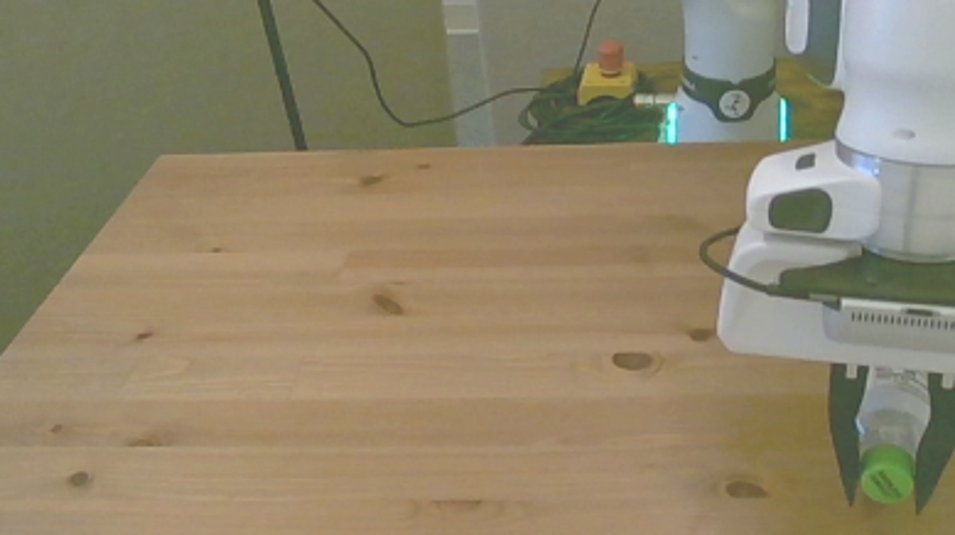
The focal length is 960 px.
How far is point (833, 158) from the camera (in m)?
0.487
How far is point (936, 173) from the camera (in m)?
0.444
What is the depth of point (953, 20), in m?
0.419
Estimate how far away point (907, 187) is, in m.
0.451
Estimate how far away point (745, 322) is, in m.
0.524
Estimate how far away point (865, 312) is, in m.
0.505
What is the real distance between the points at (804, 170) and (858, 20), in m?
0.082
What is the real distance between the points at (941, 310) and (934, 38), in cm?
14.8
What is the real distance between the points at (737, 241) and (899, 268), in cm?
8.1
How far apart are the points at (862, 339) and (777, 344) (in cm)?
4.5
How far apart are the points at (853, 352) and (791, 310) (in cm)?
4.0
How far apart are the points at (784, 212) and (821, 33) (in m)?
0.094
